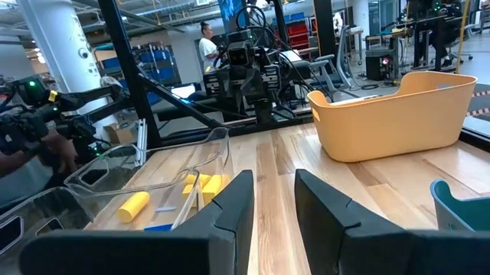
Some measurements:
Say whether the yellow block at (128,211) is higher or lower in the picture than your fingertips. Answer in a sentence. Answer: The yellow block at (128,211) is lower in the picture.
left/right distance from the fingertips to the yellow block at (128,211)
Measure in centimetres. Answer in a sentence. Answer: Compared with the fingertips, the yellow block at (128,211) sits off to the side by 21.6cm left.
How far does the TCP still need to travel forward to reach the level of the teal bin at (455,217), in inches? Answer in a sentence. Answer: For the fingertips to be even with the teal bin at (455,217), the arm must advance 3.0in.
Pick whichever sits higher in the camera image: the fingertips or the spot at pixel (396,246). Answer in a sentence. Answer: The fingertips are higher in the camera image.
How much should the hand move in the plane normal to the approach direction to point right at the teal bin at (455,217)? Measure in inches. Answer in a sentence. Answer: Aligning the claw with the teal bin at (455,217) in gripper coordinates takes 6.5in right and 3.1in down.
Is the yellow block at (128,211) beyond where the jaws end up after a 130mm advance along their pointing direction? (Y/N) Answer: Y.
